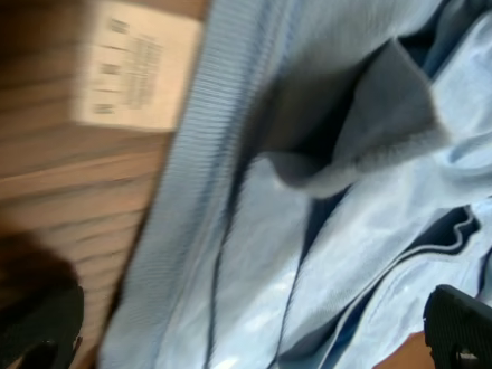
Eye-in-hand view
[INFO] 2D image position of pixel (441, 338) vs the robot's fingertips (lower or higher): Lower.
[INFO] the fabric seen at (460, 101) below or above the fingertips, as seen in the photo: Above.
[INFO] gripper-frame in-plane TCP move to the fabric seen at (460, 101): Right 65 millimeters, up 41 millimeters.
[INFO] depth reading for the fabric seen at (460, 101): 114 millimeters.
